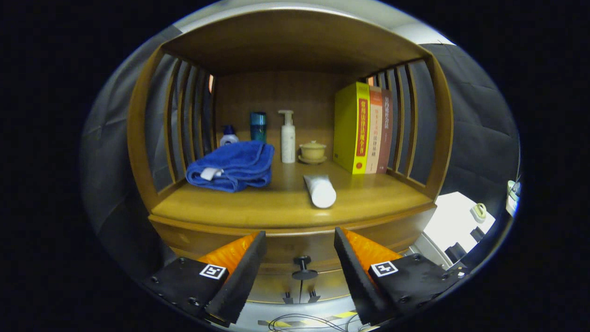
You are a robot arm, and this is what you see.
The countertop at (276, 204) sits 236 millimeters from the camera.
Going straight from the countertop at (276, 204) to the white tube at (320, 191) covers 73 millimeters.
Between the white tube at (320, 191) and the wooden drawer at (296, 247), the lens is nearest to the wooden drawer.
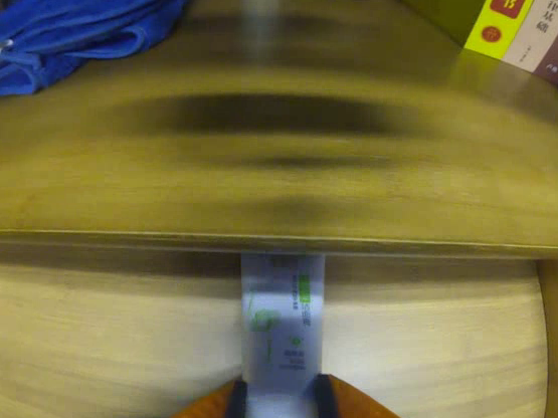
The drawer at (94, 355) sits 179 millimeters from the camera.
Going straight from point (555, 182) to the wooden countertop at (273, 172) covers 132 millimeters.
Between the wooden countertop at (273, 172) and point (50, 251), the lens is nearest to the wooden countertop at (273, 172).
